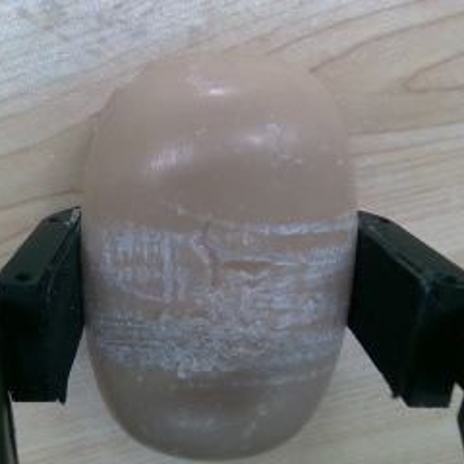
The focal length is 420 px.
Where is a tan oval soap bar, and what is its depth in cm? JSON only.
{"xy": [219, 194], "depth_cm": 6.6}
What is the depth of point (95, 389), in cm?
12.0
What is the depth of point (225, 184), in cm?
6.6
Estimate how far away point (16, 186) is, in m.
0.10
